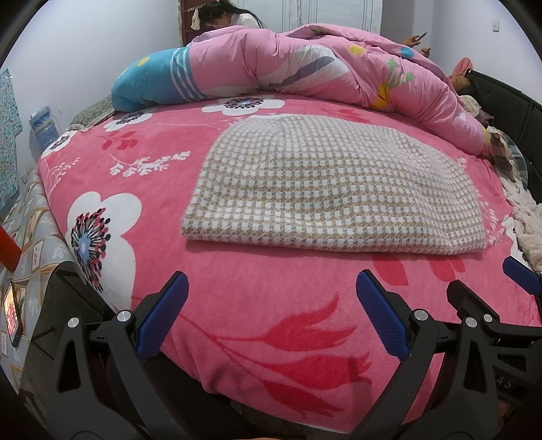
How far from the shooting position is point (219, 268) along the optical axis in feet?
0.667

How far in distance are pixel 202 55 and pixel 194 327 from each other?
0.716m

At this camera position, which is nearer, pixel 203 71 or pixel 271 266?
pixel 271 266

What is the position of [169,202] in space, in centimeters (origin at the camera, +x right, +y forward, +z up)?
(-14.3, 26.3, 1.8)

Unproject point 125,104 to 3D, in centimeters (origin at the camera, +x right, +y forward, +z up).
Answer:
(-60.0, 60.0, 45.1)

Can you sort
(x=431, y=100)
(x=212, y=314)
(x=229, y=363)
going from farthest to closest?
1. (x=431, y=100)
2. (x=212, y=314)
3. (x=229, y=363)

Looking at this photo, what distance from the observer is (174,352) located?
0.159 metres

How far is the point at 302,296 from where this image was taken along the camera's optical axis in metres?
0.184

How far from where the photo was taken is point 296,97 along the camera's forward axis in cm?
61.8

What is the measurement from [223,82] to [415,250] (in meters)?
0.700

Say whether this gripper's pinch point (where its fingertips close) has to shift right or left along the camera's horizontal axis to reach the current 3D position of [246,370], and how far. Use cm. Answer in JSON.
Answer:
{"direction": "left", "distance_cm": 2.3}

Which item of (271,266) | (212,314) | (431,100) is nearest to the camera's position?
(212,314)

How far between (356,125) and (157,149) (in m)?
0.399

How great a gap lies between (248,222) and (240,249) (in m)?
0.031

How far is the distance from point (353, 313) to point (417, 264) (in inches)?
4.36

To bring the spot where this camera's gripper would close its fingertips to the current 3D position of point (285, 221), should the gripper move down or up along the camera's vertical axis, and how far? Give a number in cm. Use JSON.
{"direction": "up", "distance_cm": 2.8}

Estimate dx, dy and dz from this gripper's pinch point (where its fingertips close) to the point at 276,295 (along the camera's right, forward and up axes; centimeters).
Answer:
(0.4, 5.5, -4.1)

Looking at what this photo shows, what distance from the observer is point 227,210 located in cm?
23.1

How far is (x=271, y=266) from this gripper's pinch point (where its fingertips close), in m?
0.078

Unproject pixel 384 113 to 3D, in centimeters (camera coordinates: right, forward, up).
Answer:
(38.5, 57.8, 34.8)

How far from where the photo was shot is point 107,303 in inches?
8.15

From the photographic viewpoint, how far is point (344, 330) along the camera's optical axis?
160 millimetres

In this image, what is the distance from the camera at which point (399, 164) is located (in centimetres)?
24.9

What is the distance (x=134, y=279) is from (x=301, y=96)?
691mm

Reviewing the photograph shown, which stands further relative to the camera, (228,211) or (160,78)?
(160,78)

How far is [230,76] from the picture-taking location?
567 mm

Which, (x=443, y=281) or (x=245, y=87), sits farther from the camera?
(x=245, y=87)
